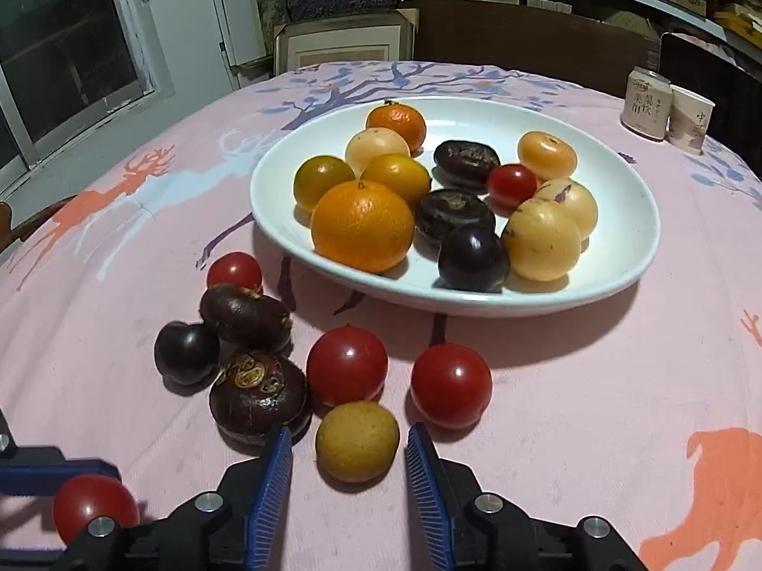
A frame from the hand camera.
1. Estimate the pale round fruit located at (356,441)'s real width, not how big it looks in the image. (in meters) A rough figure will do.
I'd estimate 0.03 meters.
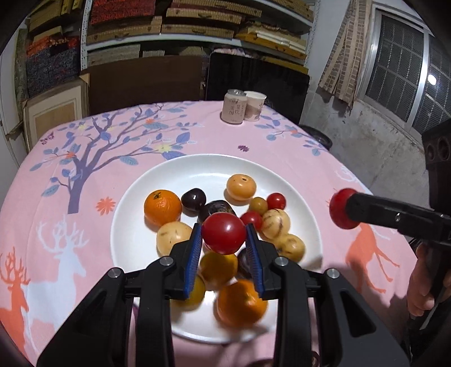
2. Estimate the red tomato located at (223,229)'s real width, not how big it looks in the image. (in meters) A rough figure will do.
I'd estimate 0.03 meters.
